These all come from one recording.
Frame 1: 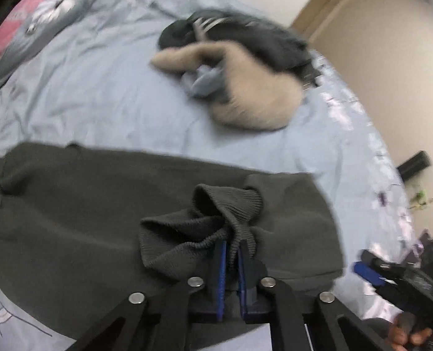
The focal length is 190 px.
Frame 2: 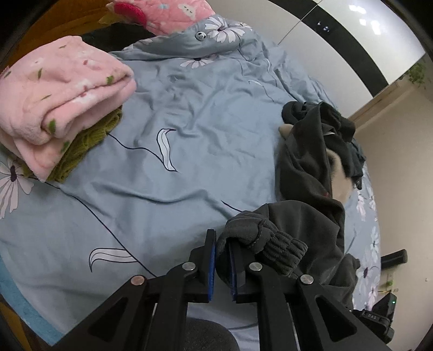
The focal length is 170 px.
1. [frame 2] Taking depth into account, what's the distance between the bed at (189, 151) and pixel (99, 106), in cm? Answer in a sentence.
The direct distance between the bed at (189, 151) and pixel (99, 106) works out to 17.5 cm.
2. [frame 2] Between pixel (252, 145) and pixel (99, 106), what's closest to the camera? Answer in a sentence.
In the comparison between pixel (252, 145) and pixel (99, 106), the closer to the camera is pixel (99, 106).
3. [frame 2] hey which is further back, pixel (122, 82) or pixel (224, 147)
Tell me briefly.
For pixel (122, 82) versus pixel (224, 147), the deeper object is pixel (224, 147).
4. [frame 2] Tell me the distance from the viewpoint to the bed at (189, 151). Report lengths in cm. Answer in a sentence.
The image puts the bed at (189, 151) at a depth of 29.0 cm.
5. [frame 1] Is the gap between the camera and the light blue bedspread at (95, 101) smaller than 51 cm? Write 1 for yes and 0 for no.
1
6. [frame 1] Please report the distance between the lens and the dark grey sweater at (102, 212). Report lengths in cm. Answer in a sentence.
The camera sees the dark grey sweater at (102, 212) at a depth of 15.9 cm.
